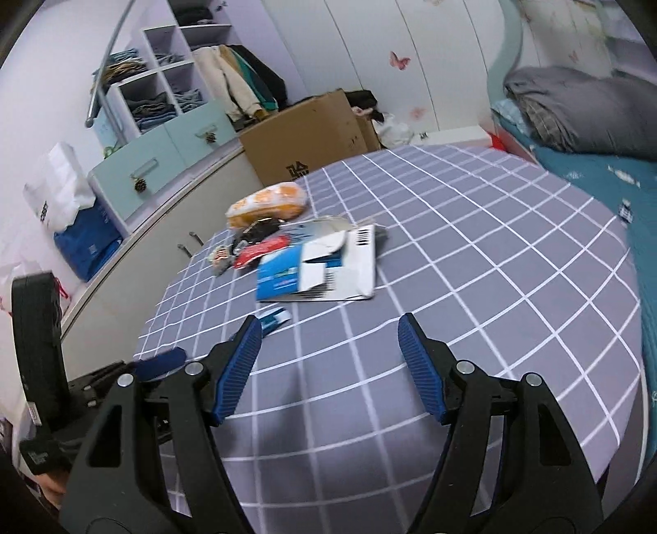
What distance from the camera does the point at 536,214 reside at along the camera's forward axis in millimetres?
164

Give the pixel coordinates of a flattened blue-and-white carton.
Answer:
(320, 267)

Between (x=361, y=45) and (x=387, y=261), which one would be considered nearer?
(x=387, y=261)

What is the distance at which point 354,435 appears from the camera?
10.8 cm

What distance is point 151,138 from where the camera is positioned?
0.732m

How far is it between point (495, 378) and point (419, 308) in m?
0.091

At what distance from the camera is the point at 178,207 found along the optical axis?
2.552 feet

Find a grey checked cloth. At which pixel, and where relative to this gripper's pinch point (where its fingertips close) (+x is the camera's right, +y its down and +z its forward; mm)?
(493, 247), offset (123, -42, 35)

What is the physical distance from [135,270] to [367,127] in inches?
48.74

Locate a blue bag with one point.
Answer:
(88,242)

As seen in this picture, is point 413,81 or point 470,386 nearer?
point 470,386

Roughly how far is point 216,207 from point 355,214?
0.830 m

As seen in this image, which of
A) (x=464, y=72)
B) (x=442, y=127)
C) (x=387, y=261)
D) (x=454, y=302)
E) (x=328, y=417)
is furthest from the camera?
(x=442, y=127)

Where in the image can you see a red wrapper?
(263, 249)

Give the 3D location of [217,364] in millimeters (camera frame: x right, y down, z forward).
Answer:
(-39, 39, 77)

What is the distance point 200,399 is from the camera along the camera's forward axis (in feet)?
0.198

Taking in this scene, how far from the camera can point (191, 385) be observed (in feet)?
0.207

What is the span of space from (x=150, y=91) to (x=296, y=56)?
92.4 centimetres

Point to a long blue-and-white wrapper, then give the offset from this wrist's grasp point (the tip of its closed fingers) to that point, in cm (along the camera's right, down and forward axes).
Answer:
(273, 318), offset (-4.7, 1.6, 6.8)

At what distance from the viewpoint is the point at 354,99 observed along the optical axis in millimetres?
1228

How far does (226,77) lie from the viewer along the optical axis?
0.975 metres

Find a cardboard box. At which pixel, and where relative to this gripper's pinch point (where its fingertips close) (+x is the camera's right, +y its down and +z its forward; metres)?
(308,136), offset (-0.087, -0.504, 0.799)

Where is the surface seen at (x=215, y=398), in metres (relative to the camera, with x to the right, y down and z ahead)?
(-0.035, 0.044, 0.062)
